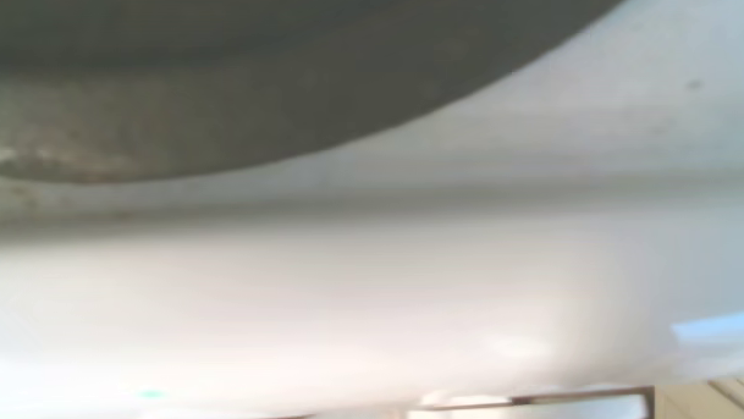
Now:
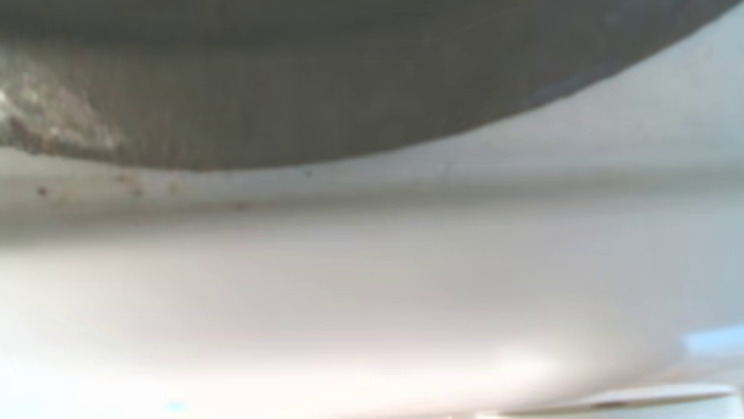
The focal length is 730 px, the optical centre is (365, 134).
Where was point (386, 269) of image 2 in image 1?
[260, 275]
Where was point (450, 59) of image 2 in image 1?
[320, 79]
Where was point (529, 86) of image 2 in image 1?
[396, 104]
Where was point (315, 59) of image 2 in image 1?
[192, 79]
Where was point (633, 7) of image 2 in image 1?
[491, 32]
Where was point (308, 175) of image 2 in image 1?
[194, 187]
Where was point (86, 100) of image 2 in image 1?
out of view
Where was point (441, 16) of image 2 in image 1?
[311, 39]
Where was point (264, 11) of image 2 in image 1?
[146, 34]
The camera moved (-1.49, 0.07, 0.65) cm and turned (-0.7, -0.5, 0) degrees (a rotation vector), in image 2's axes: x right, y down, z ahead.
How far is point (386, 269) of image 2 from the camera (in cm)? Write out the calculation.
Match in image 1: (260, 275)
Lens distortion: small
With the camera's turn undone = (260, 275) rotated by (0.7, 0.5, 0) degrees = (267, 266)
Shift in x = 267 - 386 = -119 px
Pixels from centre = 267 - 365 = -98 px
Depth = (focal length * move right - pixels from centre * move ahead) / shift = (730 * (-1.49) - (-98) * 0.65) / (-119) = (-1087.7 - (-63.7)) / (-119) = -1024 / (-119) = 8.6 cm
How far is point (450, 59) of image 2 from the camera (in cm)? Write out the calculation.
Match in image 1: (320, 79)
Lens distortion: small
With the camera's turn undone = (320, 79) rotated by (0.7, 0.5, 0) degrees = (326, 70)
Shift in x = 326 - 450 = -124 px
Pixels from centre = 326 - 365 = -39 px
Depth = (focal length * move right - pixels from centre * move ahead) / shift = (730 * (-1.49) - (-39) * 0.65) / (-124) = (-1087.7 - (-25.35)) / (-124) = -1062.35 / (-124) = 8.6 cm
